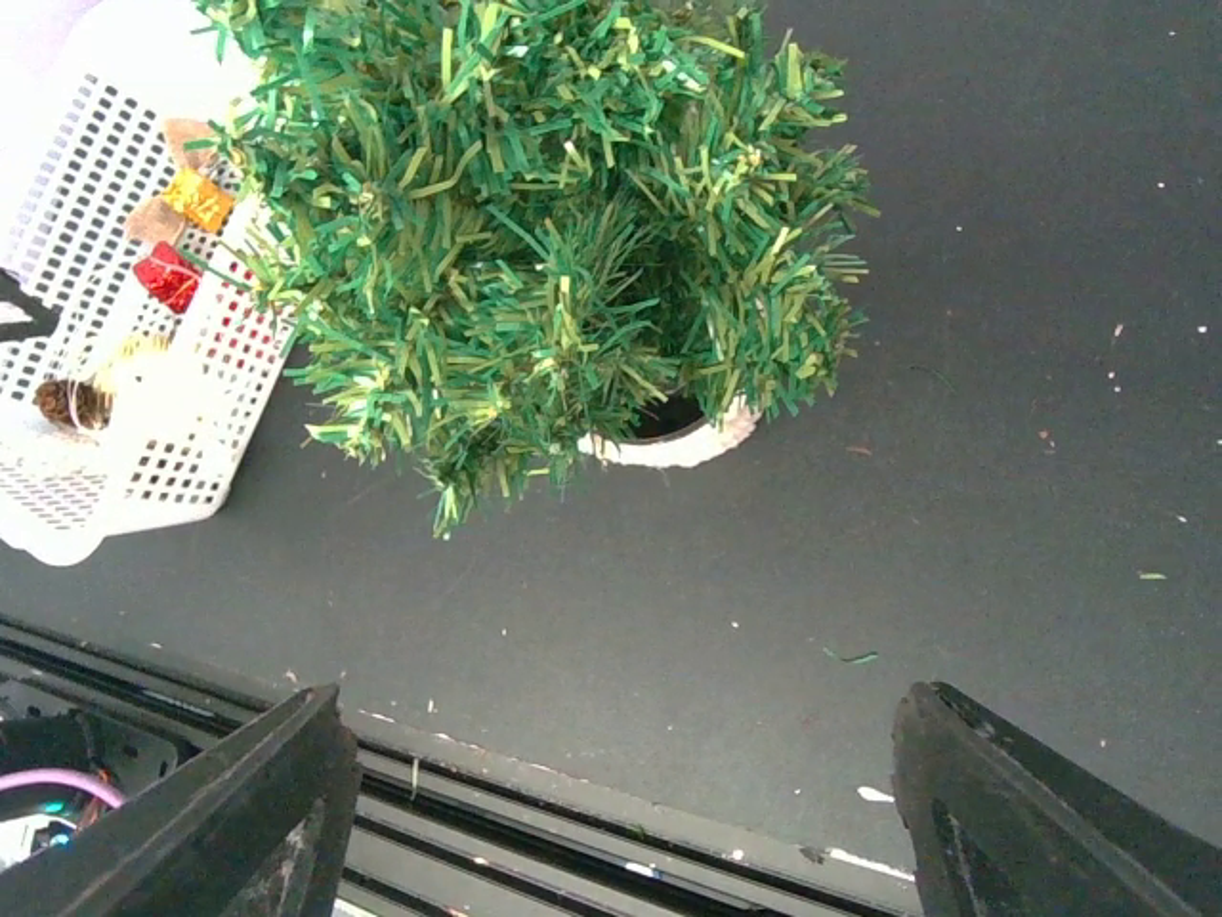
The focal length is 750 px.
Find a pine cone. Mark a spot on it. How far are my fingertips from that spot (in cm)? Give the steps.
Where the fingertips would meet: pixel (625, 721), depth ≈ 9.6 cm
Pine cone: pixel (52, 396), depth ≈ 55.8 cm
Ahead = object depth − fingertip depth = 55.8 − 9.6 = 46.2 cm
Right of the fingertips ≈ -41.9 cm
Down from the fingertips ≈ -8.2 cm
Total distance = √(ahead² + right² + down²) = √(46.2² + (-41.9)² + (-8.2)²) = 62.9 cm
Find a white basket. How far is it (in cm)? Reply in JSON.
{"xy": [159, 469], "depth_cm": 45.6}
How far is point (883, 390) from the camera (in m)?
0.366
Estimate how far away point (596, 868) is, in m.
0.380
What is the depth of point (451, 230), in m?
0.191
